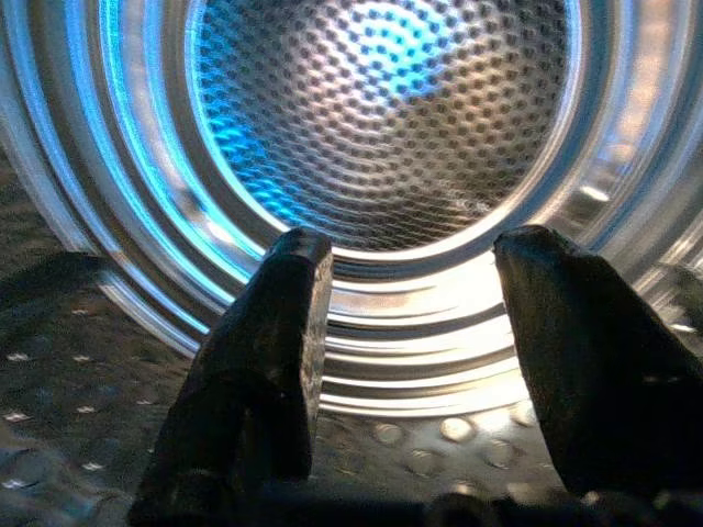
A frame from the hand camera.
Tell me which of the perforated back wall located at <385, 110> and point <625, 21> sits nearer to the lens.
Point <625, 21>.
